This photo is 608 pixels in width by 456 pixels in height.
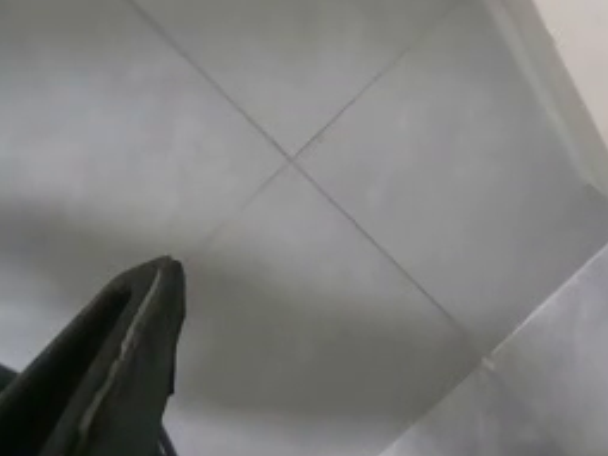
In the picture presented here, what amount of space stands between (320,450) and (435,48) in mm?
489

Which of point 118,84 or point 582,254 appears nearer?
point 118,84

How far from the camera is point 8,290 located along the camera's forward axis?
2.180 ft

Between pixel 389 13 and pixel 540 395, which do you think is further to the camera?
pixel 540 395

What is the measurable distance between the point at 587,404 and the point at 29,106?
613 millimetres

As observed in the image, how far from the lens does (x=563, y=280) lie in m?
0.884

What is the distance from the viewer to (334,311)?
31.22 inches

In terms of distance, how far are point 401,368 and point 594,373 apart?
218 millimetres

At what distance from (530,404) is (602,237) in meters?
0.210

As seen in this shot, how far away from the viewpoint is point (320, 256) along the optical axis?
744 millimetres

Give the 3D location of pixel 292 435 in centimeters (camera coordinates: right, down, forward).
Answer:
(-1.2, 23.4, 87.8)

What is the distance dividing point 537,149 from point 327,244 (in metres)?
0.227

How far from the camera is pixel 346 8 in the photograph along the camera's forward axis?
0.601 metres

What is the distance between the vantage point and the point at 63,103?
58.9cm

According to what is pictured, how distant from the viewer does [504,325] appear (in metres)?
0.894

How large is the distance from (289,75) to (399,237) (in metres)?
0.213

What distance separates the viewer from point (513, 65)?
0.686 metres

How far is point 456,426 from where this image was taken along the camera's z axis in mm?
911

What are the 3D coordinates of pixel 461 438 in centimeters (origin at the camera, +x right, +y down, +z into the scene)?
(18.7, 24.9, 89.7)

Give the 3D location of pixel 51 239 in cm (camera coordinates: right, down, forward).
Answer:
(-19.3, 1.1, 65.0)
